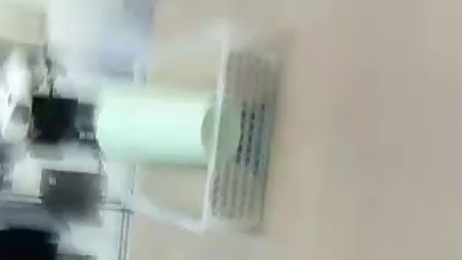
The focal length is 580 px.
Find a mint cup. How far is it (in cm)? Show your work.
Position in the image: (153, 125)
Opposite edges: (166, 163), (169, 91)
Span in the image = sqrt((169 - 166)^2 + (163 - 91)^2) = 72 px
True span: about 7.8 cm
Depth = focal length * true span / span in the image = 580 * 7.8 / 72 = 62.8 cm
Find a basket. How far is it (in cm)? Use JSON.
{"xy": [234, 142], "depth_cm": 59.0}
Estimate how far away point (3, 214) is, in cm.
393.6
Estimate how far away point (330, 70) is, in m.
0.506
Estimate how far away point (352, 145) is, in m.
0.470
